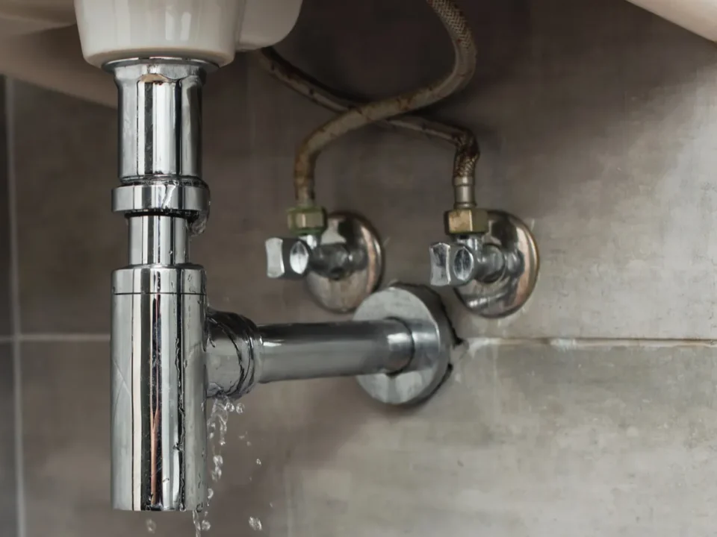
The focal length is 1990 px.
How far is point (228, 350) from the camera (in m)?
1.00
